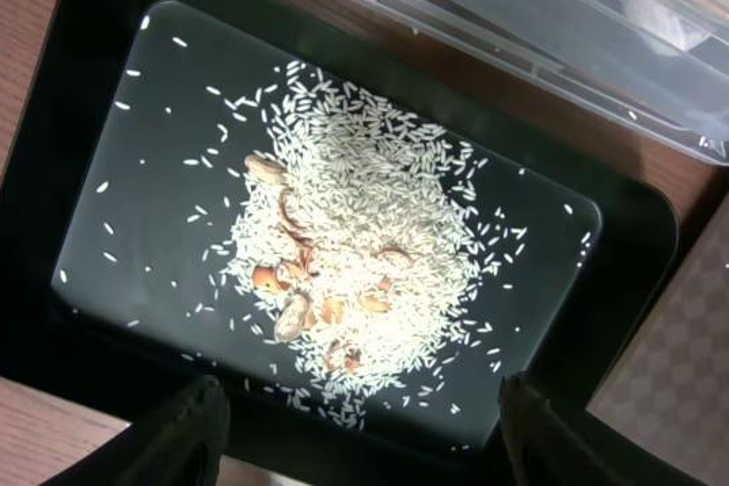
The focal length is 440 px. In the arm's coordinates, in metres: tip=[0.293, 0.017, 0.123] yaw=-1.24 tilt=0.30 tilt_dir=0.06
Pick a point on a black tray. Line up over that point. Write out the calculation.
Black tray: pixel (25, 338)
Where the gripper would land: (335, 268)
Gap right in the picture ≈ -0.145 m
Gap up in the picture ≈ -0.031 m
Picture right, in the arm's axes = (cos(yaw), sin(yaw)) = (cos(-1.24), sin(-1.24)) = (0.325, -0.946)
Picture up, in the arm's axes = (-sin(yaw), cos(yaw)) = (0.946, 0.325)
Move = gap right × picture right + gap up × picture up = -0.145 × (0.325, -0.946) + (-0.031) × (0.946, 0.325) = (-0.076, 0.127) m
Goal = tip + move = (0.293, 0.017) + (-0.076, 0.127) = (0.217, 0.144) m
Distance to move = √((-0.076)² + 0.127²) = 0.148 m
Lined up already (within 0.02 m)? 0.148 ≥ 0.02, so no
